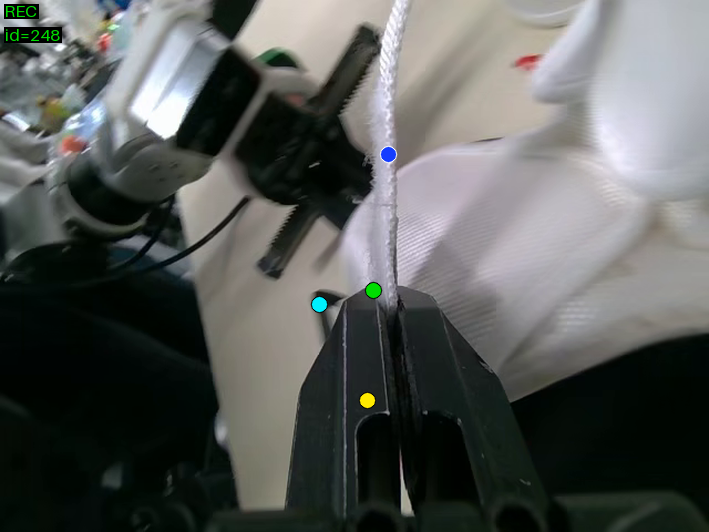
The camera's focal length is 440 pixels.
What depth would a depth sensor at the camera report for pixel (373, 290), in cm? 8.6 cm
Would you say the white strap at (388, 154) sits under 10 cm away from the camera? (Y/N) Y
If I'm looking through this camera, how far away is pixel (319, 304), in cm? 23.5 cm
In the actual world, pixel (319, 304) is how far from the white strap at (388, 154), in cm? 16.4 cm
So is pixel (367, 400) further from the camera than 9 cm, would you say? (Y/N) N
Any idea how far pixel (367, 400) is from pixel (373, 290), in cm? 2.7 cm
